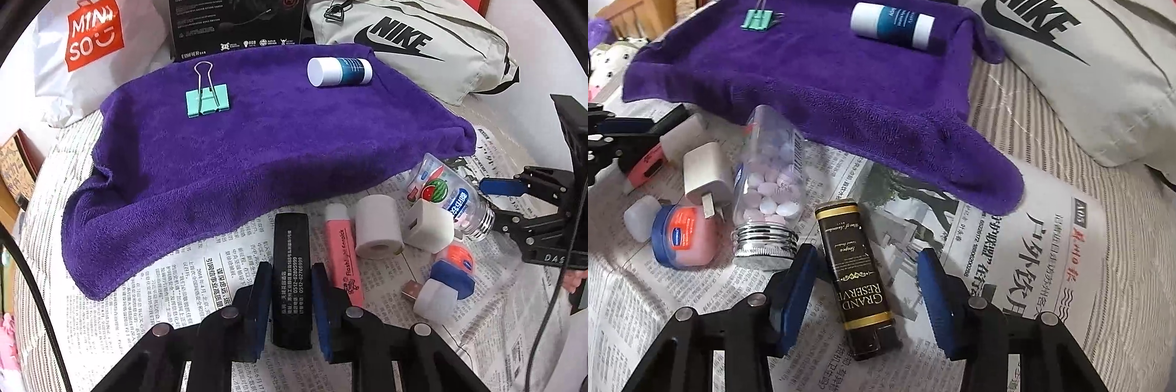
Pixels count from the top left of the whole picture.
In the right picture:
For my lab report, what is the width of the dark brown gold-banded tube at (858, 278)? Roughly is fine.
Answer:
2 cm
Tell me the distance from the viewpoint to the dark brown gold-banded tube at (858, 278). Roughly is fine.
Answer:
11 cm
